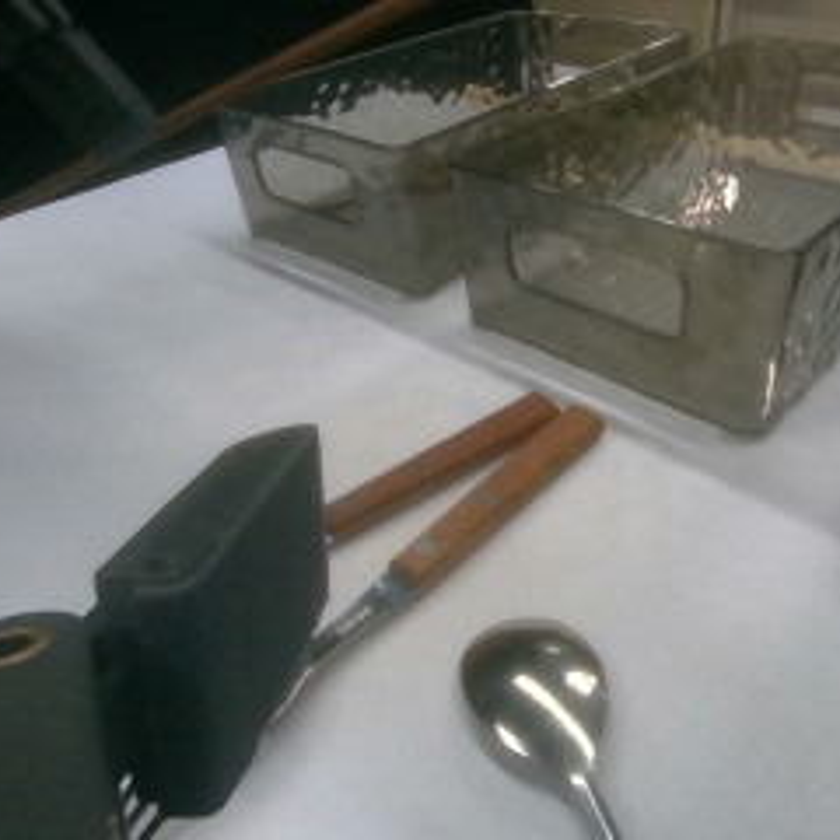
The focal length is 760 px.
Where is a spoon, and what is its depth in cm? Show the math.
Location: (537, 691)
Edge pixels: (486, 737), (605, 726)
Apparent span = sqrt((605 - 486)^2 + (737 - 726)^2) = 120 px
Physical span: about 3.1 cm
Distance from the camera = focal length * physical span / apparent span = 760 * 3.1 / 120 = 19.6 cm
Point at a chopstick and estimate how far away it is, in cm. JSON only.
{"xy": [180, 120], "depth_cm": 29.5}
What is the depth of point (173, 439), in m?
0.303
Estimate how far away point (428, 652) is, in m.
0.219
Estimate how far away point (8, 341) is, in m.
0.369
